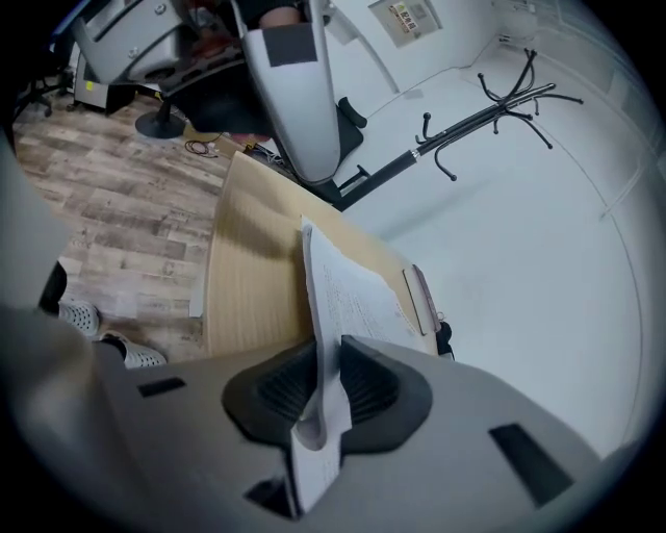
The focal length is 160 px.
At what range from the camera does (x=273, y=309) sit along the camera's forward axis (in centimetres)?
11.7

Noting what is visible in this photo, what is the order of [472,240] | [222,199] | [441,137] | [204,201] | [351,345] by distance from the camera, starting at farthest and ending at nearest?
[204,201] → [472,240] → [441,137] → [222,199] → [351,345]

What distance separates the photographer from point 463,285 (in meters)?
0.707

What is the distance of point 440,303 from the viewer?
77.2 cm

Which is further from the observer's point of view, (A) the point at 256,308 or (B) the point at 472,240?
(B) the point at 472,240

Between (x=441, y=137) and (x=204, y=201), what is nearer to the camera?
(x=441, y=137)

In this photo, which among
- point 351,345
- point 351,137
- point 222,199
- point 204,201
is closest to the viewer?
point 351,345

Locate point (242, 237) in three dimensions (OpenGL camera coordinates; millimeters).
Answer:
(-75, 20, -122)

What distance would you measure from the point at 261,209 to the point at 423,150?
0.549 meters

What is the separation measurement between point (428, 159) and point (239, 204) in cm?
127.8

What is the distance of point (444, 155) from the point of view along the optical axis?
2.716ft

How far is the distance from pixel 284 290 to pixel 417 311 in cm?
43.9

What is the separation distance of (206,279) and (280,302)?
0.059 meters

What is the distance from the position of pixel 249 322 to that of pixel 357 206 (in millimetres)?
1274

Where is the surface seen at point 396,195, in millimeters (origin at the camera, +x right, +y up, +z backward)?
(466, 473, -1037)

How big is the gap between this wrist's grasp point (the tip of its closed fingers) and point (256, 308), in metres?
0.052

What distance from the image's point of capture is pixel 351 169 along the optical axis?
1.341 meters

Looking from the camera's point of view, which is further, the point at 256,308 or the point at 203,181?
the point at 203,181

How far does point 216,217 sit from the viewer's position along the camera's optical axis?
4.32 inches

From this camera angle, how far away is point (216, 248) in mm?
102

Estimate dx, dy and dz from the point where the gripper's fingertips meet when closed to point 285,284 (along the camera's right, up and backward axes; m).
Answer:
(-0.034, 0.032, -0.030)

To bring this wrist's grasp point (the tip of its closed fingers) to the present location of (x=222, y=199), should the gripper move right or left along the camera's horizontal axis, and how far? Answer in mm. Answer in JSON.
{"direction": "left", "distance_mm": 91}

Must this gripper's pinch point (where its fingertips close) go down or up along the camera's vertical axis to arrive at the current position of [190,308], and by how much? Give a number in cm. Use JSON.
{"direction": "down", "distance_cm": 16.4}

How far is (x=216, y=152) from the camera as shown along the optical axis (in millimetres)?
950

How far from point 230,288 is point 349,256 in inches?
7.16

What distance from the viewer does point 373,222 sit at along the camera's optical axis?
3.719ft

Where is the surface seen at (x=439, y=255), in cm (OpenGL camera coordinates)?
(62.8, 3.2, -81.6)
